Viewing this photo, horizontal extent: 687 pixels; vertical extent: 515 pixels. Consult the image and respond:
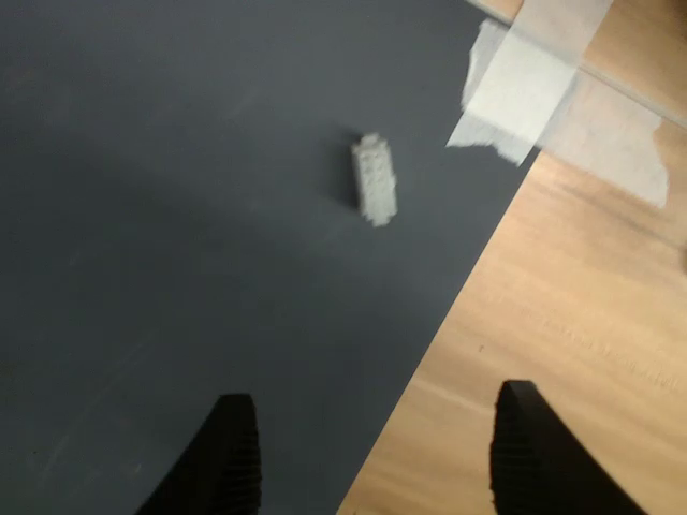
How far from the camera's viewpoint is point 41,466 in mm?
260

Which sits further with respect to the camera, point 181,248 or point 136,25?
point 181,248

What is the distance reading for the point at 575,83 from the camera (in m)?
0.243

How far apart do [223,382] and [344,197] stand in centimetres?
8.8

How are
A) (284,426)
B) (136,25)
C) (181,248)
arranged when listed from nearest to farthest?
(136,25) → (181,248) → (284,426)

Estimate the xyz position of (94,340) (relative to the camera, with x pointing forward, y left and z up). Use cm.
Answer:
(24.9, 9.4, -3.2)

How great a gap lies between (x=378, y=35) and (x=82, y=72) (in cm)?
10.3

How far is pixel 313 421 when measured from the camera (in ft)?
0.879

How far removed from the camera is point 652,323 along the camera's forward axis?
0.900 ft

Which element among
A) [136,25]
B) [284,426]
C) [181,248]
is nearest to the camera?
[136,25]

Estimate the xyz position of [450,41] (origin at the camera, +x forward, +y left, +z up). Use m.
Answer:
(0.234, -0.038, 0.077)

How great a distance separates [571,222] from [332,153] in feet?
0.323

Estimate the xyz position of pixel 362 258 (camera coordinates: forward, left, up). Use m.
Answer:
(0.251, -0.007, 0.000)

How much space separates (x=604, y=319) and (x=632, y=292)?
1.6 cm

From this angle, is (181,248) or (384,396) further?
(384,396)

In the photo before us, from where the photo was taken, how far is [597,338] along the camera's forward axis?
27.3cm

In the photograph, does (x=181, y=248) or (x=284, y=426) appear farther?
(x=284, y=426)

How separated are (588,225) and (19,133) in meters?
0.213

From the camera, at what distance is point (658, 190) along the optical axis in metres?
0.258

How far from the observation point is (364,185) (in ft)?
0.739

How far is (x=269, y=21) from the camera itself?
0.741 feet

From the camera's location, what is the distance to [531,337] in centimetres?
27.0

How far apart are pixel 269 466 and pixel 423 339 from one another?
0.083m
